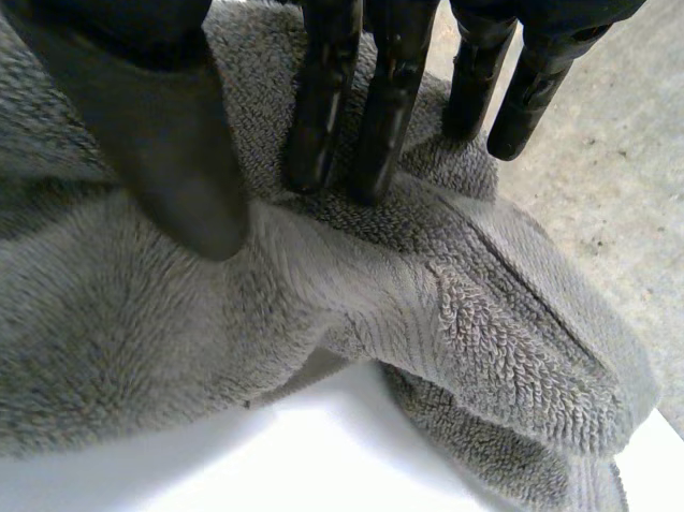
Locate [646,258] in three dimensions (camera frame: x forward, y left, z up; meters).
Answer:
(0.532, -0.384, -0.003)

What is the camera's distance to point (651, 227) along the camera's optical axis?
52.7 cm

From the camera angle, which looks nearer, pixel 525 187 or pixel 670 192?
pixel 670 192

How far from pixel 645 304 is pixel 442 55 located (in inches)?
18.06

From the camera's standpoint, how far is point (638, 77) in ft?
1.72

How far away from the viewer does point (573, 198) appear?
57.4 centimetres

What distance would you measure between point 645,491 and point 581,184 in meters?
0.37

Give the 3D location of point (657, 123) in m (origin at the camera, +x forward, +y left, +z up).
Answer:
(0.515, -0.386, 0.162)

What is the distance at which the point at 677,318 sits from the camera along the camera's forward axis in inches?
20.45

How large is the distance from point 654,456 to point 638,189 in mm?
312

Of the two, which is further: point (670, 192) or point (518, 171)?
point (518, 171)

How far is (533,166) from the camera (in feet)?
1.98

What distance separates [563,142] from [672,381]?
0.34m

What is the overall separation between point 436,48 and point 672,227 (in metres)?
0.42

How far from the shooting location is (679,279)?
51.5 cm

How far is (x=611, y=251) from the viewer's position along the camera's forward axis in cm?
55.4

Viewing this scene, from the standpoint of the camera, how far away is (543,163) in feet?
1.95

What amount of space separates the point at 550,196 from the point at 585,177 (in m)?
0.05

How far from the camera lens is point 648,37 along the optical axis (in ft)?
1.69

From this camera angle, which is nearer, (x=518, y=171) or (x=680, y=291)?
(x=680, y=291)

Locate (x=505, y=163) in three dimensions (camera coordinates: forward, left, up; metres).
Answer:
(0.623, -0.240, 0.136)
